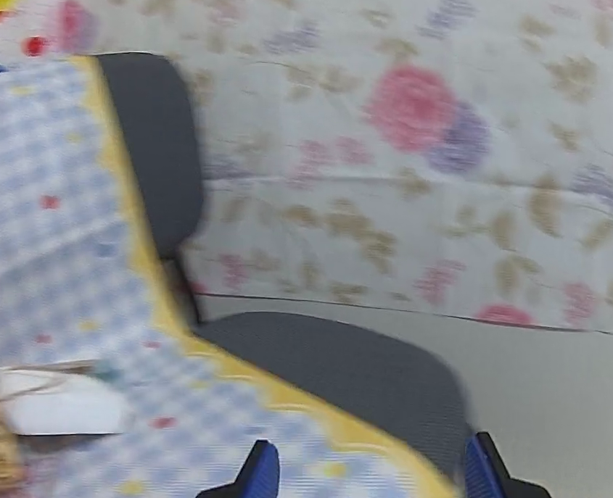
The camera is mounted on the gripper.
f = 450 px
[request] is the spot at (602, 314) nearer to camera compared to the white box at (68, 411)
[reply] Nope.
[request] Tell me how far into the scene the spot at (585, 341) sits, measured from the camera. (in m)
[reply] About 0.510 meters from the camera.
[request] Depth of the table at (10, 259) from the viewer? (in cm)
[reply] The camera is 38.5 centimeters from the table at (10, 259).
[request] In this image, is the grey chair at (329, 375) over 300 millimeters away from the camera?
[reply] Yep.
